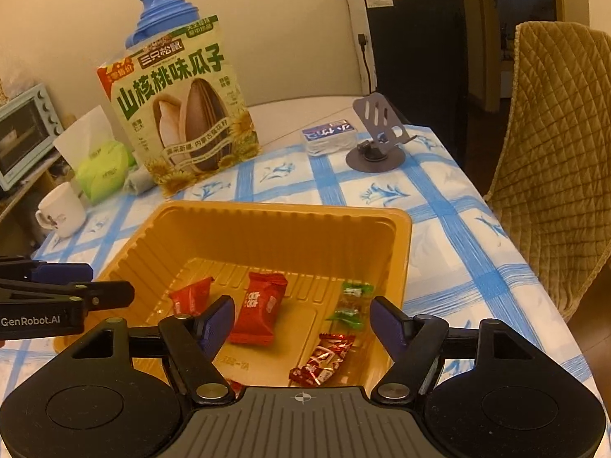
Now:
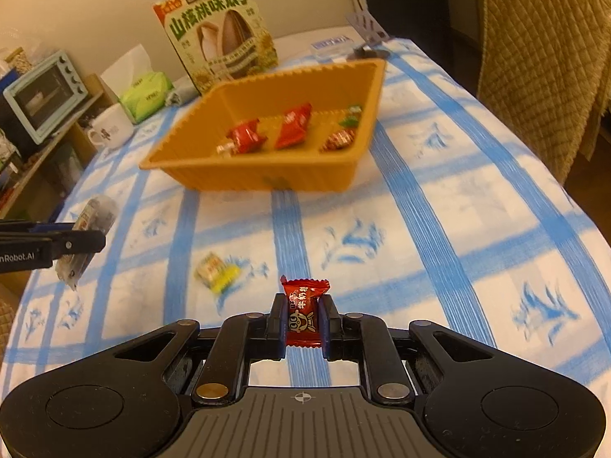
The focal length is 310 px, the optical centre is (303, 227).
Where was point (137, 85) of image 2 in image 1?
[94, 156]
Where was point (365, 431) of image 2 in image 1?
on the gripper
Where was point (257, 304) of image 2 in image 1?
out of view
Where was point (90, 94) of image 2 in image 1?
hidden
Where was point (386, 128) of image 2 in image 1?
hidden
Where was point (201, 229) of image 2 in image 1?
hidden
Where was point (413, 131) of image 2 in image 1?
hidden
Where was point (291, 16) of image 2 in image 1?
[287, 71]
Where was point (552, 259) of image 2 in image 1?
out of view
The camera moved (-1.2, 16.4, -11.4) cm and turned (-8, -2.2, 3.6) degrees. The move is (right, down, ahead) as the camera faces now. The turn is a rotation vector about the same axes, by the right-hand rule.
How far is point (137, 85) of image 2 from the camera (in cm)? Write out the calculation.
In image 1: (94, 156)
Lens distortion: too large to triangulate
Depth by eye ≈ 63.8 cm
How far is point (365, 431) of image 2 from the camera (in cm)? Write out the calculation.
In image 1: it moves with the camera, so can't triangulate
Depth by eye ≈ 4.5 cm
